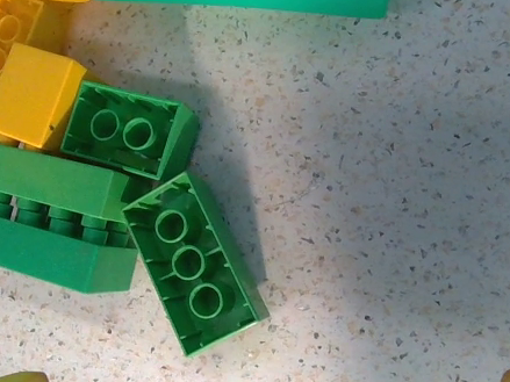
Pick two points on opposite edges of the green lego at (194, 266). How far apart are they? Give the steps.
True size ≈ 6.4 cm
Edges: (156, 188), (229, 336)
Size in the image = √((229 − 156)² + (336 − 188)²) = 165 px
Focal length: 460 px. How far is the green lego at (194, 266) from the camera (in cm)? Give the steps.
Distance from the camera = focal length × true size ÷ size in the image = 460 × 6.4 ÷ 165 = 17.8 cm
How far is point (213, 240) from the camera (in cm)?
17.9
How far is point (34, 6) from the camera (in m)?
0.202
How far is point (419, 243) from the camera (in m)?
0.175
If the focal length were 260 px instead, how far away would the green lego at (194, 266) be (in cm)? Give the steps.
Distance from the camera = focal length × true size ÷ size in the image = 260 × 6.4 ÷ 165 = 10.1 cm
